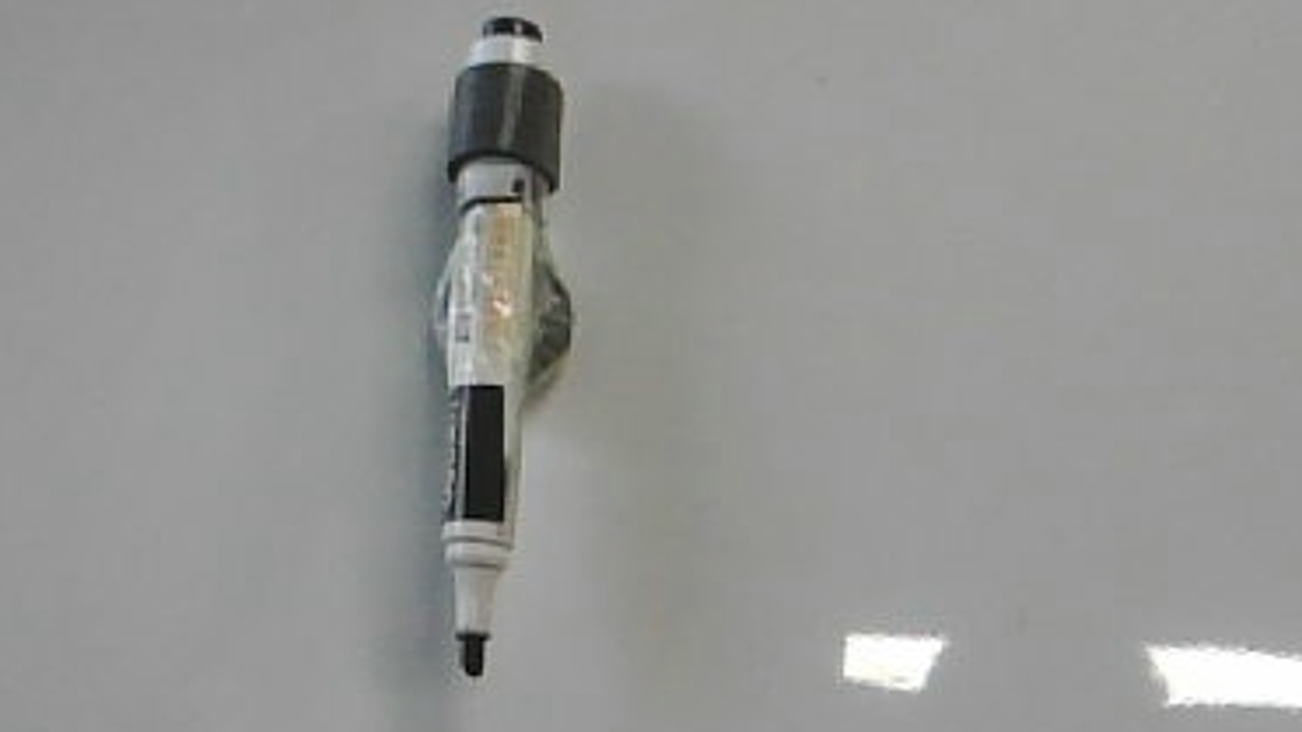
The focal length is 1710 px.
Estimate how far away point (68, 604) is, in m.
0.37
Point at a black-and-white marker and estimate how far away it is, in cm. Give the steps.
Position in the image: (505, 306)
Edge pixels: (504, 19), (504, 565)
Size in pixels = 565 - 19 = 546 px
Real size ≈ 11.5 cm
Depth = focal length × real size / size in pixels = 1710 × 11.5 / 546 = 36.0 cm
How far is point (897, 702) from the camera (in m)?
0.36
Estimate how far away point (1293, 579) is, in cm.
35.5
